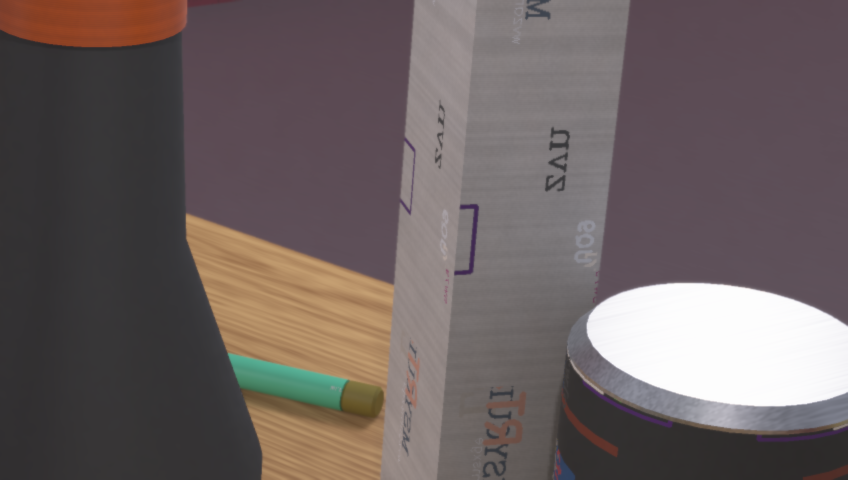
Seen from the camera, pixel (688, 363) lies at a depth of 0.458 meters.
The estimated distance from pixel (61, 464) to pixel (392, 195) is 2.368 meters.
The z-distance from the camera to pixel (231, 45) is 3.251 meters.
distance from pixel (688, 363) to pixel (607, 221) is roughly 2.198 meters
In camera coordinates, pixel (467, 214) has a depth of 0.488 meters.
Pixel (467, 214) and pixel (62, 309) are 0.188 meters apart.
